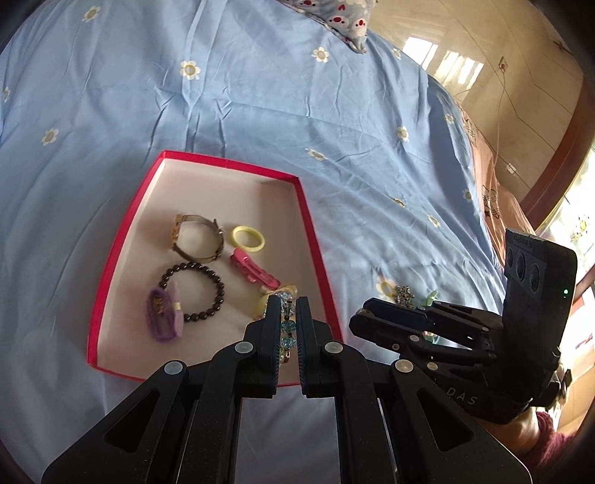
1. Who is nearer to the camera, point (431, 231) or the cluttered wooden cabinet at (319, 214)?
not in frame
